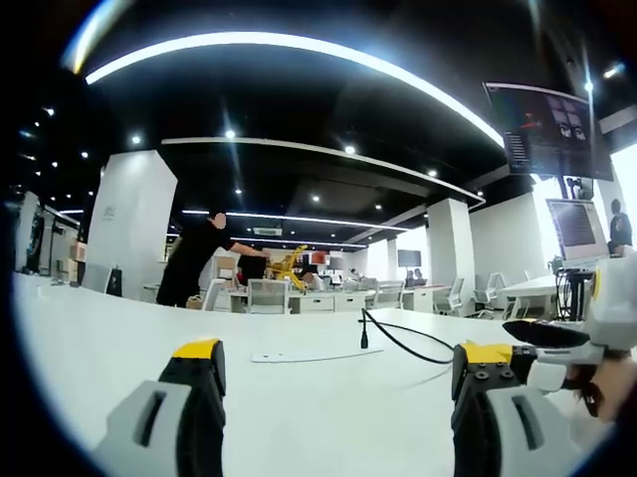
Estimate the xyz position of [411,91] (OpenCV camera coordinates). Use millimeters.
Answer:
(943, -1859, 1933)

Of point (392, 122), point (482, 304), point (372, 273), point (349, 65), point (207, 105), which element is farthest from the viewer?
point (372, 273)

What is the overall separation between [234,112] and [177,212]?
157.03 inches

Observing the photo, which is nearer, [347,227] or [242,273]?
[242,273]

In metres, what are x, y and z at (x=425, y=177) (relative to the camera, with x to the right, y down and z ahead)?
(1.630, -1.196, 3.370)

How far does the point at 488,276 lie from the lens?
4.33m

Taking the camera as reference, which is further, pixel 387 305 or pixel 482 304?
pixel 482 304

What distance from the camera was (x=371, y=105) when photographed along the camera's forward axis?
2243mm

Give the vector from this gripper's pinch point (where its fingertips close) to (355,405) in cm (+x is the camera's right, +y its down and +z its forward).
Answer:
(3.1, 16.5, 9.4)

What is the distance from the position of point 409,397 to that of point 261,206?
5403 millimetres

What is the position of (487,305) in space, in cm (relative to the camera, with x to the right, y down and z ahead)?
(364.7, 146.1, 388.0)

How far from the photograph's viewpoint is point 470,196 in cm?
409.2

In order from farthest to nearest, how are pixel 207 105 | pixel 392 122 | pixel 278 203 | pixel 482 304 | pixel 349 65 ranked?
pixel 278 203, pixel 482 304, pixel 392 122, pixel 207 105, pixel 349 65

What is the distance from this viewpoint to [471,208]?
4.75 metres

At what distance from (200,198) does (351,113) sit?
4060 mm

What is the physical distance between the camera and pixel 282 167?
3494mm

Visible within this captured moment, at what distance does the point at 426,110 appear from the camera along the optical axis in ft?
7.24

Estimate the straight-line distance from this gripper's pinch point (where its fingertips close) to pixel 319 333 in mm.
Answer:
563

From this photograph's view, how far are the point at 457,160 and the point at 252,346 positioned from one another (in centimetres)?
416.0

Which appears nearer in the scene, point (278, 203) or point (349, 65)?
point (349, 65)

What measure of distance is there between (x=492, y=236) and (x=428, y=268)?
7.786 feet

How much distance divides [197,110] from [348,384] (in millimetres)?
3218

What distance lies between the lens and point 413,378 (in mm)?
285

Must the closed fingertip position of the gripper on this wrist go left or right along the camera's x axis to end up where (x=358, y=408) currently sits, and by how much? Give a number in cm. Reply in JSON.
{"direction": "right", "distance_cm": 3.5}

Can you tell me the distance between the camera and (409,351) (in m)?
0.29

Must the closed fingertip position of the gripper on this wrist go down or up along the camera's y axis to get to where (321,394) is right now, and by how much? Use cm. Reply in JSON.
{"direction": "down", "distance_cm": 17.2}

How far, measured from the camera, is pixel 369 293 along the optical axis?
2770 mm
